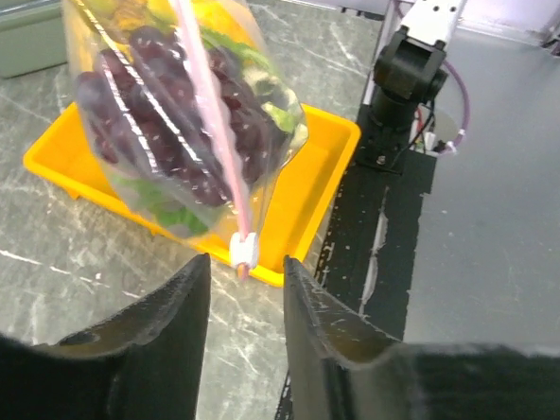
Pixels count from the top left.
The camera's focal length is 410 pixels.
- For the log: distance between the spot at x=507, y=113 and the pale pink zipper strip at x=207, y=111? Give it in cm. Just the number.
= 64.5
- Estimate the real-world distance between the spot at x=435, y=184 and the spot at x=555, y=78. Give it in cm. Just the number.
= 32.9
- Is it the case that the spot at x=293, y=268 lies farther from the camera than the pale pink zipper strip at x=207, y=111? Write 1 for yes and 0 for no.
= 0
